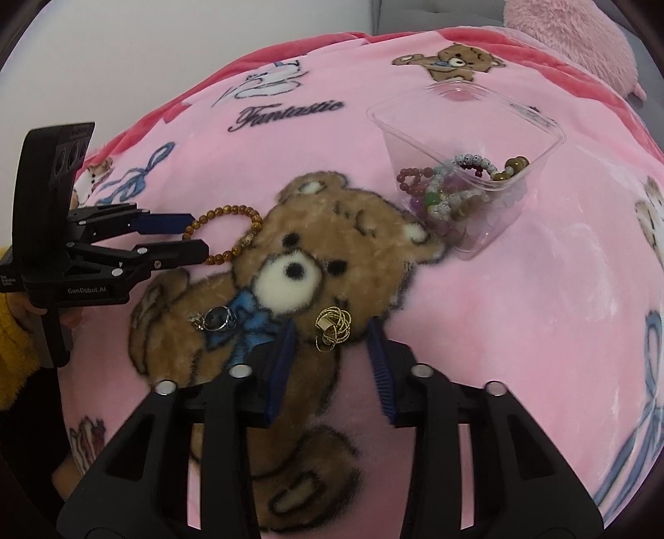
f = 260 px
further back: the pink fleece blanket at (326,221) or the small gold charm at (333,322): pink fleece blanket
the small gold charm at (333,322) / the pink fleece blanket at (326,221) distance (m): 0.07
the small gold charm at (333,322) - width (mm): 17
